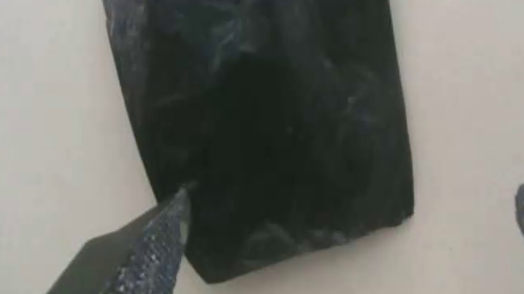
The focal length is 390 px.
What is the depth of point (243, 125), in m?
0.420
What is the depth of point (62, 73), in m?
0.433
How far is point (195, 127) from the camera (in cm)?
42.1
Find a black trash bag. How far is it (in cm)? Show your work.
Pixel: (248, 7)
Endpoints: (124, 99), (396, 59)
Apparent span = sqrt((396 - 124)**2 + (99 - 59)**2) = 275 px
Physical span ~ 29.1 cm
Depth = focal length * physical span / apparent span = 390 * 29.1 / 275 = 41.3 cm
